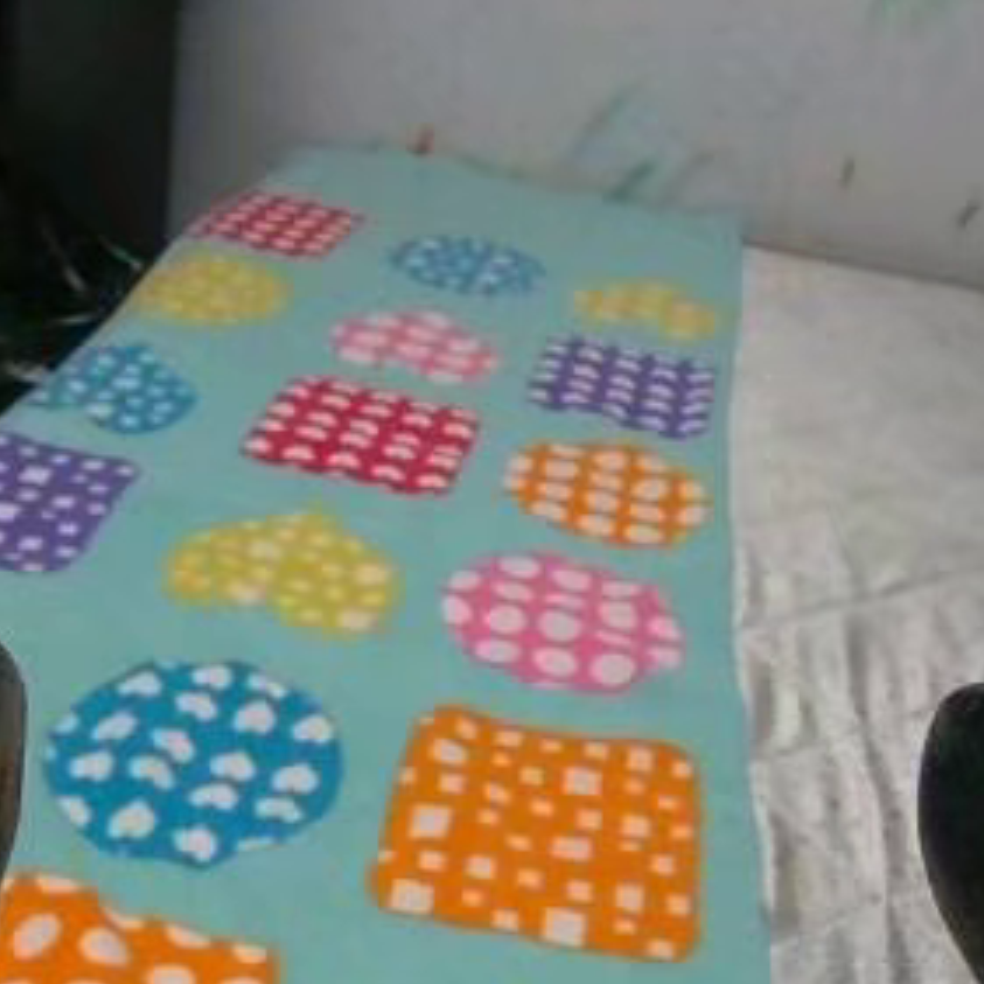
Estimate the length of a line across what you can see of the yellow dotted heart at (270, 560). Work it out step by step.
Physical size: about 11.8 cm
Edges: (186, 541), (394, 590)
Apparent size = sqrt((394 - 186)^2 + (590 - 541)^2) = 214 px
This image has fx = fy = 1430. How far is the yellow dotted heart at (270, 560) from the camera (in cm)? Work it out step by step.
Depth = focal length * physical size / apparent size = 1430 * 11.8 / 214 = 78.9 cm
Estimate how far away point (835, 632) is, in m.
0.802
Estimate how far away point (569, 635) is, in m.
0.759
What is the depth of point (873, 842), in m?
0.655
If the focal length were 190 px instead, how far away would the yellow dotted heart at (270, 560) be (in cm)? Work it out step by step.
Depth = focal length * physical size / apparent size = 190 * 11.8 / 214 = 10.5 cm
